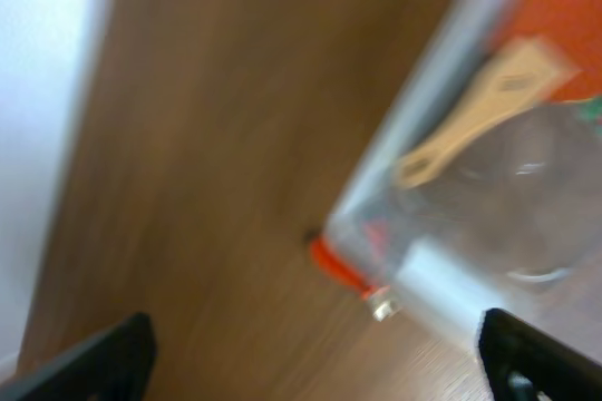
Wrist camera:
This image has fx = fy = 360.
Image up/down needed from the gripper axis for the wooden handle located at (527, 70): up
TCP to the wooden handle along tool axis: 16.7 cm
L/R of the wooden handle w.r.t. gripper: right
